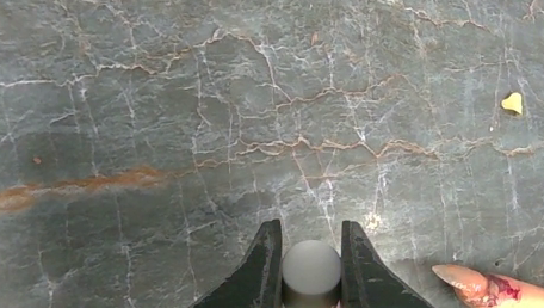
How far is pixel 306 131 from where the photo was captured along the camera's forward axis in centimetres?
18.0

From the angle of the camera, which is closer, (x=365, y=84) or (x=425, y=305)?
(x=425, y=305)

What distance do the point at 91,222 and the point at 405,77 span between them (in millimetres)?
125

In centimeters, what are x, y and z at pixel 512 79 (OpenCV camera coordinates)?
(11.0, -3.4, 22.8)

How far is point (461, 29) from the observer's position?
215 mm

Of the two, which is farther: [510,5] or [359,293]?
[510,5]

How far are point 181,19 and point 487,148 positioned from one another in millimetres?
140

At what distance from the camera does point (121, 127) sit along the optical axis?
15.3cm

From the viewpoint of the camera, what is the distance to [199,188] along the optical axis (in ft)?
0.53

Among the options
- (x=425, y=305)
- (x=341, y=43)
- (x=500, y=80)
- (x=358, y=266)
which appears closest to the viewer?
(x=425, y=305)

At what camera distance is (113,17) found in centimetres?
15.4

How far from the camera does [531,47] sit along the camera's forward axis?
0.771ft

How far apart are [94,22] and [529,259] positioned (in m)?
0.21

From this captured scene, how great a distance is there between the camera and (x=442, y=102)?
20.8cm

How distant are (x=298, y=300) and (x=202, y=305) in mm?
29

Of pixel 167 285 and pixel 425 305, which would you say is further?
pixel 167 285

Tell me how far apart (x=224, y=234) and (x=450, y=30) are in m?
0.13

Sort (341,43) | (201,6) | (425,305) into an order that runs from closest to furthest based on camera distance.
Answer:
(425,305) → (201,6) → (341,43)

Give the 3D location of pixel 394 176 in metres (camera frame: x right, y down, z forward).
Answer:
(0.047, 0.009, 0.196)

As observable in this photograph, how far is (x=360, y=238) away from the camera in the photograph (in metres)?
0.13

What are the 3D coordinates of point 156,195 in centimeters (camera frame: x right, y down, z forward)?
(-3.4, 1.2, 15.7)

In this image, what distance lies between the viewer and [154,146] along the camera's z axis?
157 millimetres

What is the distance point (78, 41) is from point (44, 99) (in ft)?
0.06
